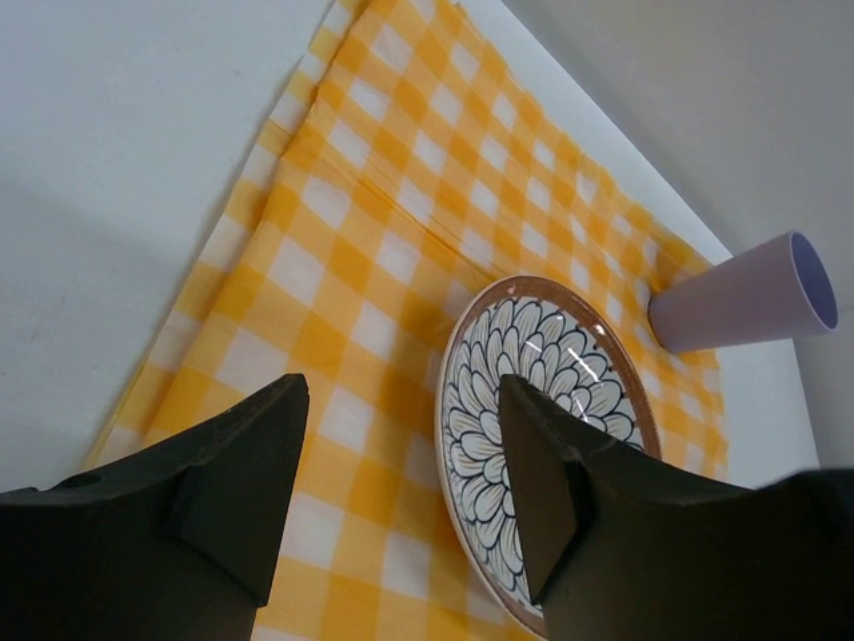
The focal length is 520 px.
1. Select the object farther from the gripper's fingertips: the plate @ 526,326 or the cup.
The cup.
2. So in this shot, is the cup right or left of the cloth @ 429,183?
Right.
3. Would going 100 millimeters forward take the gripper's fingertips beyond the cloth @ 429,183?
No.
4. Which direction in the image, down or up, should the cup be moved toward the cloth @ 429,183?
Up.
